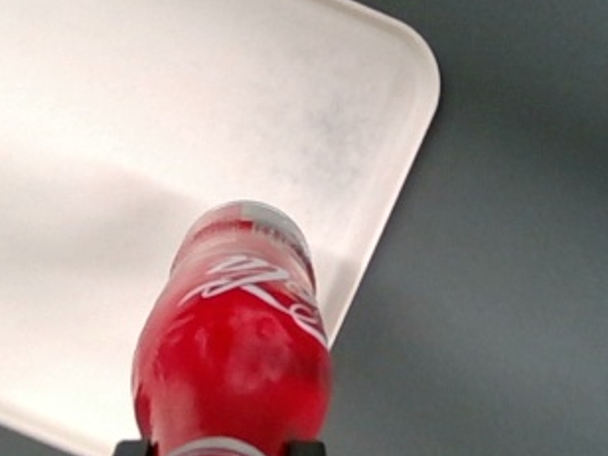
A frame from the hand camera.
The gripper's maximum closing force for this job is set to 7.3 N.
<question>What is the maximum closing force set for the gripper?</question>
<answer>7.3 N</answer>
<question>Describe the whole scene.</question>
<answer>A shiny red container with white script lettering is at the bottom of the view, between the dark tips of a gripper. Behind it is a white tray with a raised rim, resting on a plain dark grey surface.</answer>
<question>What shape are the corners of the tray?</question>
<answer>The visible corner of the tray is rounded.</answer>
<question>Depth estimate for point 251,0, please. In mm, please.</question>
<answer>About 380 mm.</answer>
<question>What depth does the camera see the coke bottle at pixel 231,364 at, in mm?</question>
<answer>About 157 mm.</answer>
<question>How far back from the lens is point 314,30, in mm?</question>
<answer>About 383 mm.</answer>
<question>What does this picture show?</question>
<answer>A red bottle with white script lettering is held by a gripper over a white tray on a dark grey surface.</answer>
